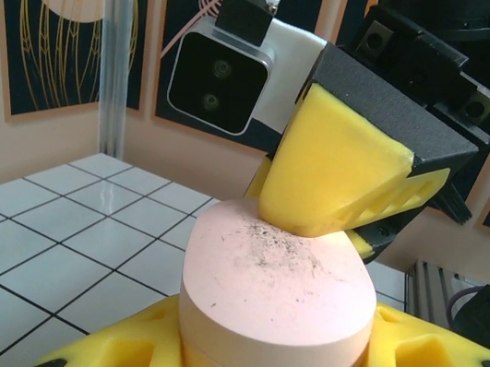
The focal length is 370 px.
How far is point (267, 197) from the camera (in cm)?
9.1
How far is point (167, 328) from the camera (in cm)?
7.0
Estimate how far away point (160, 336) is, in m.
0.068
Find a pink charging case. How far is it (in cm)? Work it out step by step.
Position in the image: (278, 303)
Endpoints: (179, 303), (376, 303)
Apparent size = 376 − 179 = 197 px
True size ≈ 3.7 cm
Depth = focal length × true size ÷ apparent size = 370 × 3.7 ÷ 197 = 6.9 cm
